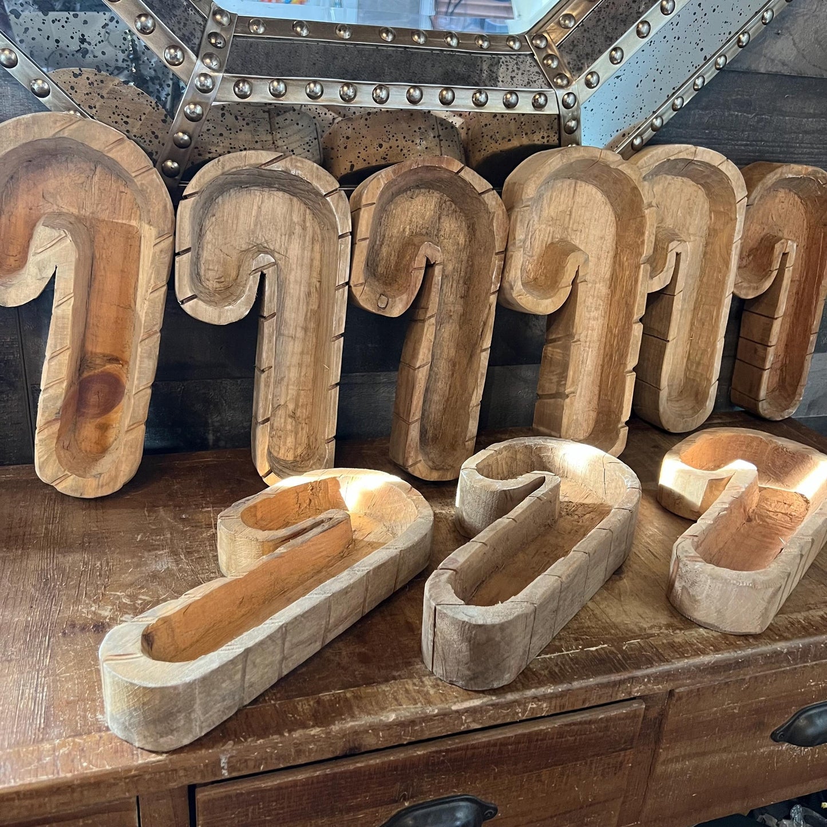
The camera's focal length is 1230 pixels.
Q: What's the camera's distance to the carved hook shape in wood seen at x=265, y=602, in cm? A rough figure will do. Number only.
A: 102
